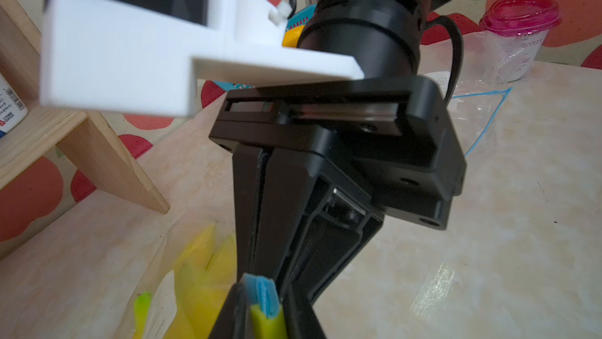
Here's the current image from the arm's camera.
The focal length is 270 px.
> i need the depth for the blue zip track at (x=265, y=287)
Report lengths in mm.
77
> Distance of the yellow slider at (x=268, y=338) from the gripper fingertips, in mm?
25
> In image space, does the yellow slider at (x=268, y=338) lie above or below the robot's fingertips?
below
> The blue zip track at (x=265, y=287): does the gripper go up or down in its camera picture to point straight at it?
up
